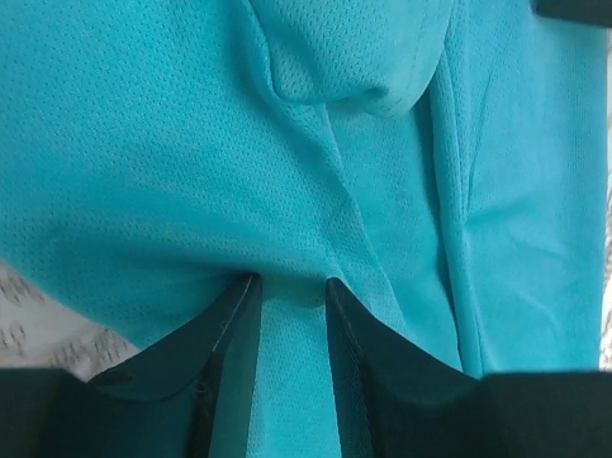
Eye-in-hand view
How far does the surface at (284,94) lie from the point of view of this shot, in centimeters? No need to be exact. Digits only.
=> 12
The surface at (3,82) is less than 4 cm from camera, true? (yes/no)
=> No
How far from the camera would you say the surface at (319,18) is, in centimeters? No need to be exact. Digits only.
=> 11
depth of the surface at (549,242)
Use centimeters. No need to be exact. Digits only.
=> 23
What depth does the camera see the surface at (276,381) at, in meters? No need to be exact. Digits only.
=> 0.16
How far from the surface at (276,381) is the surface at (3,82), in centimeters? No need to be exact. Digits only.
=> 11
